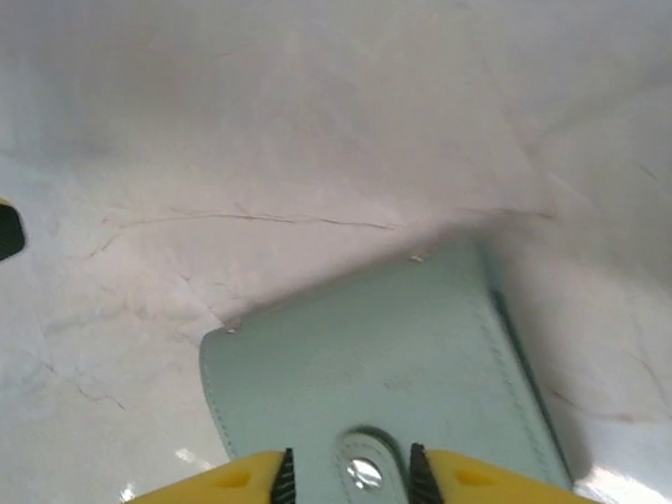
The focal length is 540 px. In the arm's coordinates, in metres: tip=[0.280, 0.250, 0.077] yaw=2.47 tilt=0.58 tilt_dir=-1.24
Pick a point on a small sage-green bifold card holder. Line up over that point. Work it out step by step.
Small sage-green bifold card holder: pixel (397, 355)
Going straight down, the gripper lands at: (449, 382)
Error right in the image ≈ -0.014 m
Error up in the image ≈ 0.005 m
Image right, in the arm's axes = (cos(yaw), sin(yaw)) = (cos(2.47), sin(2.47)) = (-0.783, 0.622)
Image up, in the arm's axes = (-sin(yaw), cos(yaw)) = (-0.622, -0.783)
Move = error right × image right + error up × image up = -0.014 × (-0.783, 0.622) + 0.005 × (-0.622, -0.783) = (0.008, -0.013) m
New position = tip + move = (0.280, 0.250) + (0.008, -0.013) = (0.288, 0.237) m
Distance to move = √(0.008² + (-0.013)²) = 0.015 m
Lined up already (within 0.02 m)? 0.015 < 0.02, so yes
